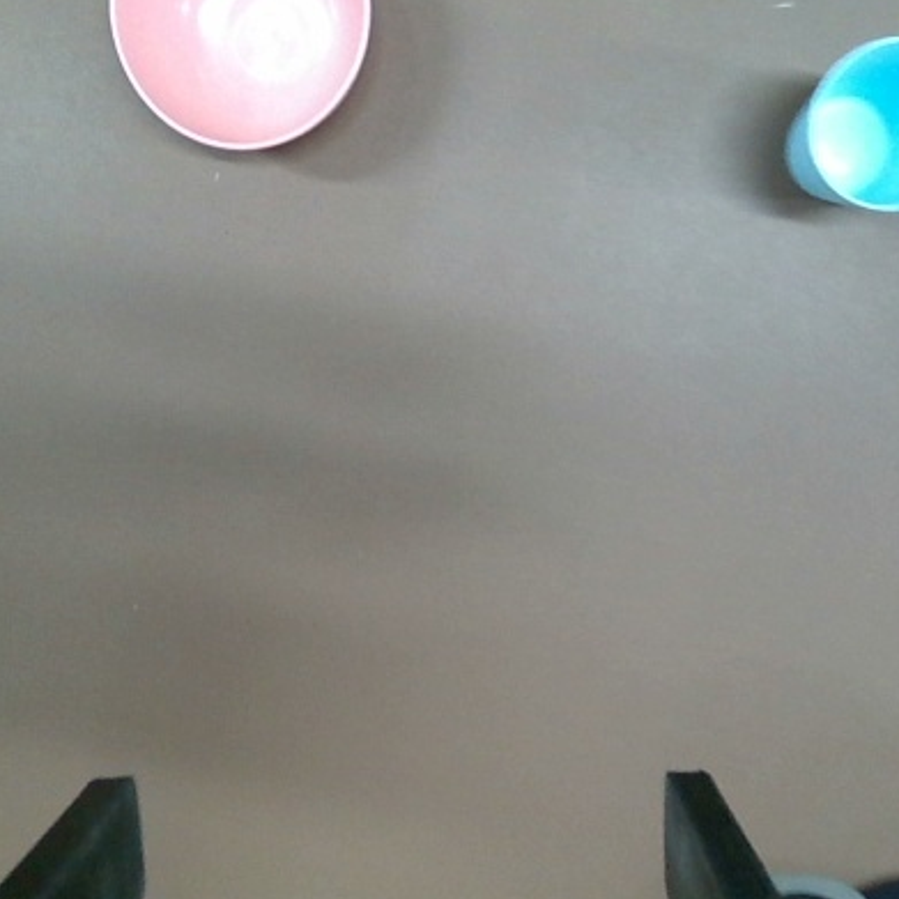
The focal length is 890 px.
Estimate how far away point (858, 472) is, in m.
0.52
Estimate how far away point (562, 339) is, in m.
0.52
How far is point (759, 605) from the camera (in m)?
0.55
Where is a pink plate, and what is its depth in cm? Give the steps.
Pixel: (242, 3)
Endpoints: (113, 27), (369, 27)
Apparent span = 369 − 113 = 256 px
Real span ≈ 13.4 cm
Depth = focal length × real span / apparent span = 890 × 13.4 / 256 = 46.6 cm
